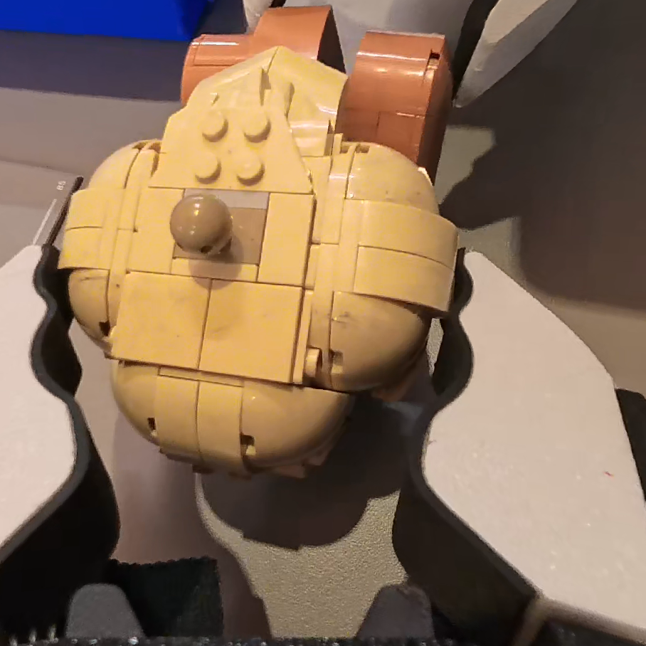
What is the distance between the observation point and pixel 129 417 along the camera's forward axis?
10.4 centimetres

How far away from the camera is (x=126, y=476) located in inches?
6.63

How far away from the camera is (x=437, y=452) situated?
0.079 meters

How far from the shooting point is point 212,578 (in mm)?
110

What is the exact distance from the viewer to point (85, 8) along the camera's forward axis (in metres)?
0.215

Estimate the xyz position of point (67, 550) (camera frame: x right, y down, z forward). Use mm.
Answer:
(-31, 27, 67)

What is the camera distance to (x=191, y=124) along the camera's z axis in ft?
0.341

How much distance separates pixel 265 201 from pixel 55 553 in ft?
0.204

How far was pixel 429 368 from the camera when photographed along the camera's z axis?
0.176m

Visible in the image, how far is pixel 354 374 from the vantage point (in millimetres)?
99

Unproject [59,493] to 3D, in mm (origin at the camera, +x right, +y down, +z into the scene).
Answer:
(-32, 21, 67)

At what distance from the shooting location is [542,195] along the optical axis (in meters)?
0.193

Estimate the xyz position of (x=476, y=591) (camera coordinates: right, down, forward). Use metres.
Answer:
(0.017, 0.030, 0.069)
